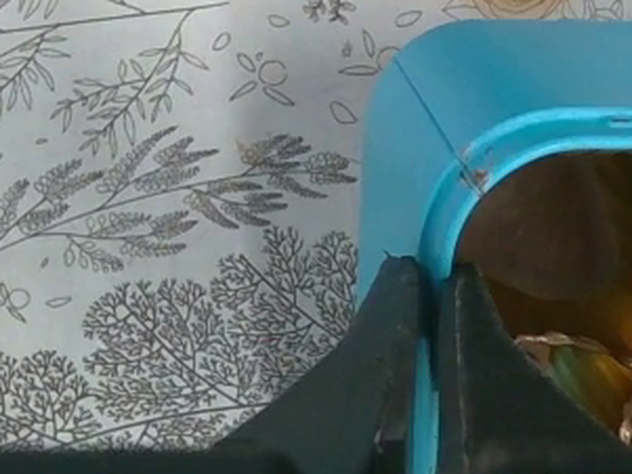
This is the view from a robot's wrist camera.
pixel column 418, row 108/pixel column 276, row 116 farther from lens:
Pixel column 276, row 116.
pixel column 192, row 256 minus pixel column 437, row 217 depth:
14 cm.
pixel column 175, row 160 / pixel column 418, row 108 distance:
13 cm.
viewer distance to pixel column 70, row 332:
27 cm.
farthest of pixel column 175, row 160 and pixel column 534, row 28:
Pixel column 175, row 160.
